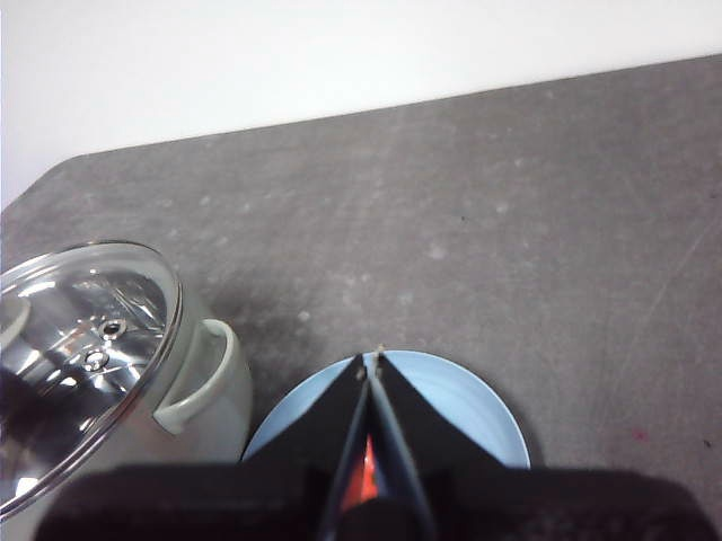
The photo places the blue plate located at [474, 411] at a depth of 36 centimeters.
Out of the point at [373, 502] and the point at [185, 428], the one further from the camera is the point at [185, 428].
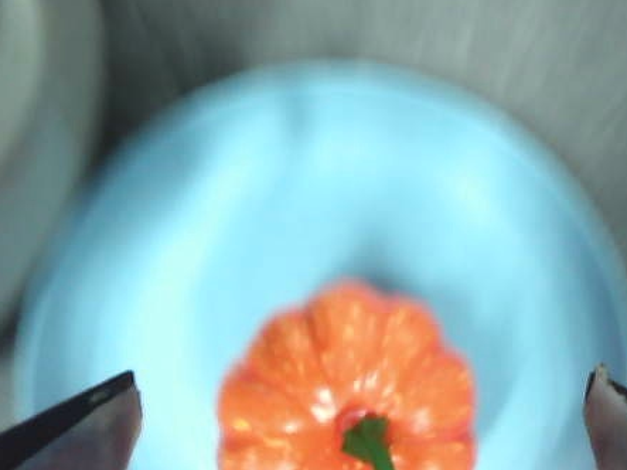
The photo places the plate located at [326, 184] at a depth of 24 centimeters.
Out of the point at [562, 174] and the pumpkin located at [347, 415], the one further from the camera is the point at [562, 174].
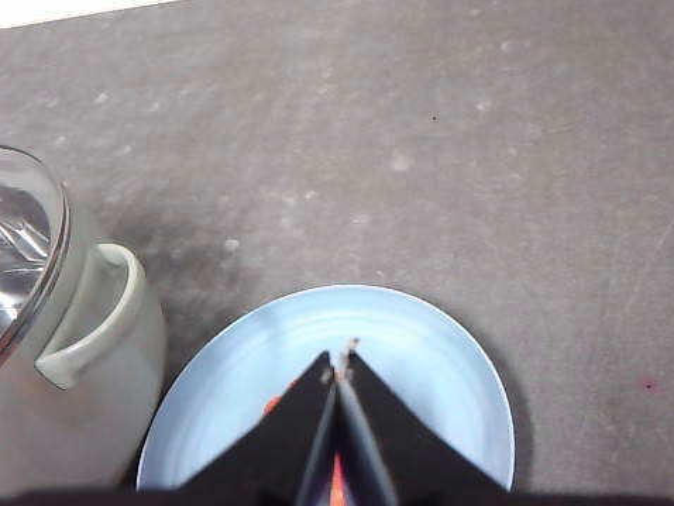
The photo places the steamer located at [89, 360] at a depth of 29 centimeters.
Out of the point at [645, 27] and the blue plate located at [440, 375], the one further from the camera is the point at [645, 27].
